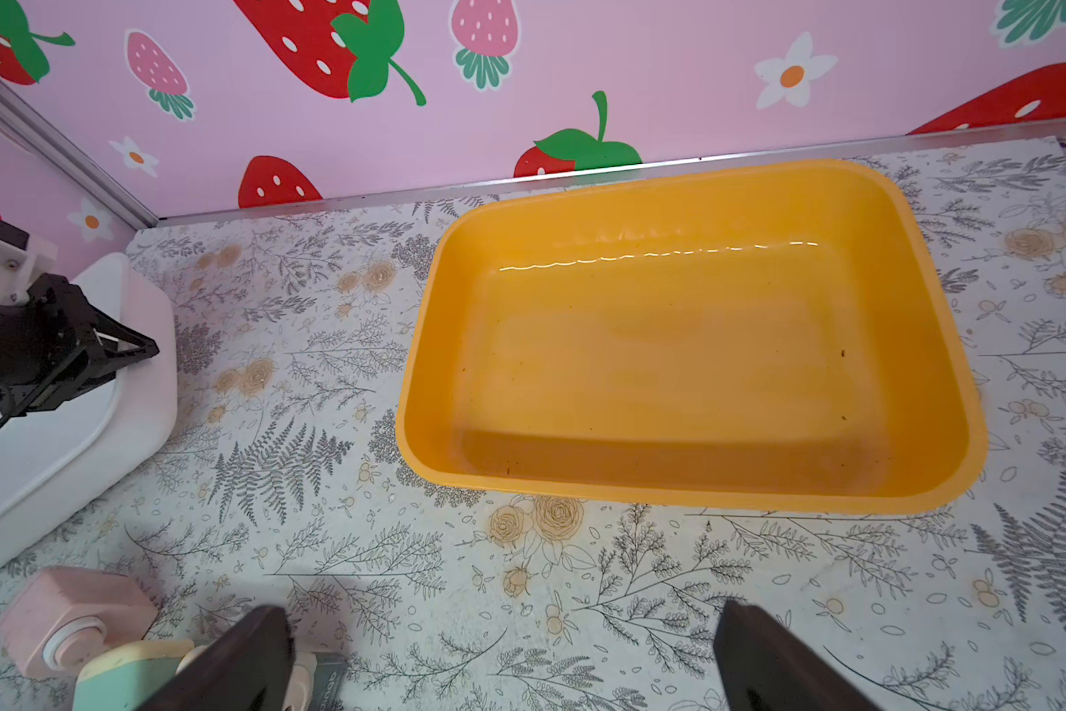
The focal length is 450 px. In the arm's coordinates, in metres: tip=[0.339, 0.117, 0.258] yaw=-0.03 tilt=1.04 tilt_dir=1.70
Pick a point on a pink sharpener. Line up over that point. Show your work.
Pink sharpener: pixel (76, 611)
Where the gripper would land: (603, 667)
Offset right in the picture: about -0.387 m
Offset up in the picture: about 0.032 m
Picture right, in the arm's axes = (cos(yaw), sin(yaw)) = (cos(-0.03), sin(-0.03)) = (1.000, -0.030)
Picture up, in the arm's axes = (-sin(yaw), cos(yaw)) = (0.030, 1.000)
Move = offset right * picture right + offset up * picture up = -0.387 * (1.000, -0.030) + 0.032 * (0.030, 1.000) = (-0.386, 0.044) m
New position = tip + move = (0.339, 0.117) + (-0.386, 0.044) = (-0.047, 0.161) m
Distance to move = sqrt((-0.386)^2 + 0.044^2) = 0.388 m
Lined up already (within 0.02 m)? 0.388 >= 0.02, so no
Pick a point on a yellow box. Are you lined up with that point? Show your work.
Yellow box: pixel (681, 340)
Where the gripper would land: (603, 667)
Offset right in the picture: about 0.091 m
Offset up in the picture: about 0.223 m
Picture right, in the arm's axes = (cos(yaw), sin(yaw)) = (cos(-0.03), sin(-0.03)) = (1.000, -0.030)
Picture up, in the arm's axes = (-sin(yaw), cos(yaw)) = (0.030, 1.000)
Move = offset right * picture right + offset up * picture up = 0.091 * (1.000, -0.030) + 0.223 * (0.030, 1.000) = (0.098, 0.220) m
New position = tip + move = (0.339, 0.117) + (0.098, 0.220) = (0.437, 0.337) m
Distance to move = sqrt(0.098^2 + 0.220^2) = 0.241 m
Lined up (within 0.02 m)? 0.241 >= 0.02, so no
